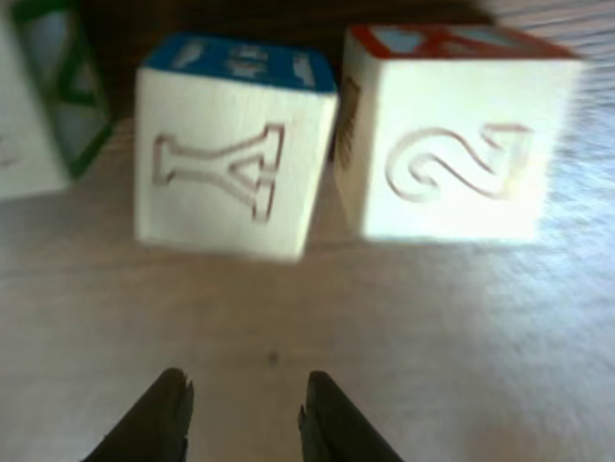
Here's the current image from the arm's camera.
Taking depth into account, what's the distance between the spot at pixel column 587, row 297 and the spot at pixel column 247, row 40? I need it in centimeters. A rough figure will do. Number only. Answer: 11
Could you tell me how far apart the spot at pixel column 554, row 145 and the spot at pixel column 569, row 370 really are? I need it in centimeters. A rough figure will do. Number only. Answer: 10
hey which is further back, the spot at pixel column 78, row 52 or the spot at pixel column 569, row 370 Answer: spot at pixel column 569, row 370
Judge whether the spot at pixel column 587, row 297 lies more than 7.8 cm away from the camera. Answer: yes
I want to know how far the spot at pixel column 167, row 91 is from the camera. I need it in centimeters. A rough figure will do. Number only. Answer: 7
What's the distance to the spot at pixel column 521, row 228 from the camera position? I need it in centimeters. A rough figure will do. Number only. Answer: 9
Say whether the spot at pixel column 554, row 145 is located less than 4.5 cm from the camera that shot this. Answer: no
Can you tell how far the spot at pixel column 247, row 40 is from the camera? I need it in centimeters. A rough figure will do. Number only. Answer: 10
